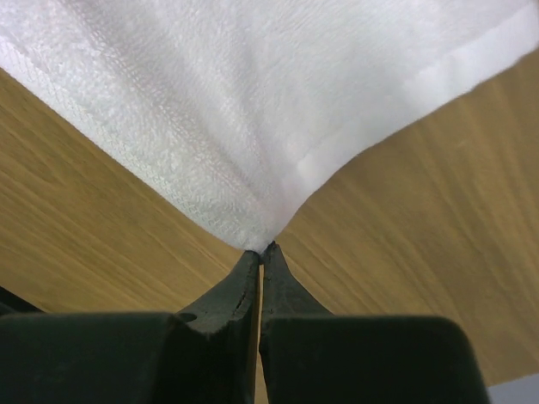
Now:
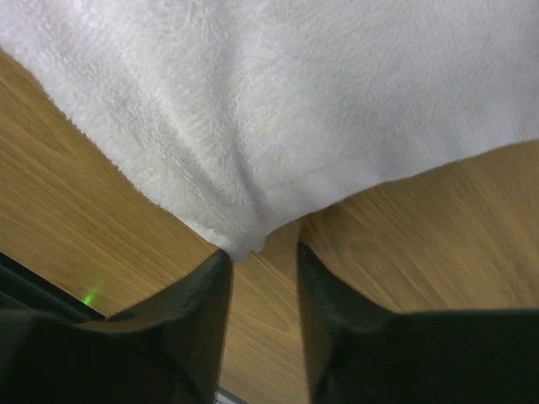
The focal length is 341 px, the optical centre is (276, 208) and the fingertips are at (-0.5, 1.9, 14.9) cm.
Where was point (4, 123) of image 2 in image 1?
[10, 164]
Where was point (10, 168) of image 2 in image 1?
[9, 201]
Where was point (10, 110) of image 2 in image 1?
[15, 154]
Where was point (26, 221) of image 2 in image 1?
[16, 246]
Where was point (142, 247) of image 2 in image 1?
[115, 257]
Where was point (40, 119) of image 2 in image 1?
[39, 159]
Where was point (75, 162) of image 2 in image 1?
[64, 190]
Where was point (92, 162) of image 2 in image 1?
[77, 189]
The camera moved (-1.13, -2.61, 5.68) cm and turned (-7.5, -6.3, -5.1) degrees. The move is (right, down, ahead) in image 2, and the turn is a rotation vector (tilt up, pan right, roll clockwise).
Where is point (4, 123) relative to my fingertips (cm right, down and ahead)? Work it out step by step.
In image 1: (10, 164)
Lens distortion: small
Without the rotation = (10, 164) rotated by (7.5, 6.3, 5.1) degrees = (66, 102)
Parallax in x = 66 − 4 = 62 px
Pixels from centre = 66 − 276 = -210 px
Depth = (focal length × move right − pixels from centre × move ahead) / parallax = (341 × (-1.13) − (-210) × 5.68) / 62 = (-385.33 − (-1192.8)) / 62 = 807.47 / 62 = 13.0 cm
Right of the camera = (x − centre x) × depth / focal length = (4 − 276) × 13.0 / 341 = -10.4 cm
Down from the camera = (y − centre y) × depth / focal length = (123 − 208) × 13.0 / 341 = -3.2 cm
Offset = (right, down, depth) − fingertips = (-10.4, -3.2, 13.0) − (-0.5, 1.9, 14.9) = (-9.9, -5.1, -1.9) cm
Between the fingers? no
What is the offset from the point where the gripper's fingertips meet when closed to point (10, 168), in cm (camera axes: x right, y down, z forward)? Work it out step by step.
In image 1: (9, 201)
Lens distortion: small
Without the rotation = (9, 201) rotated by (7.5, 6.3, 5.1) degrees = (65, 137)
Parallax in x = 65 − 10 = 55 px
Pixels from centre = 65 − 276 = -211 px
Depth = (focal length × move right − pixels from centre × move ahead) / parallax = (341 × (-1.13) − (-211) × 5.68) / 55 = (-385.33 − (-1198.48)) / 55 = 813.15 / 55 = 14.8 cm
Right of the camera ≈ -11.7 cm
Down from the camera ≈ -1.7 cm
Offset = (right, down, depth) − fingertips = (-11.7, -1.7, 14.8) − (-0.5, 1.9, 14.9) = (-11.2, -3.6, -0.1) cm
Between the fingers? no
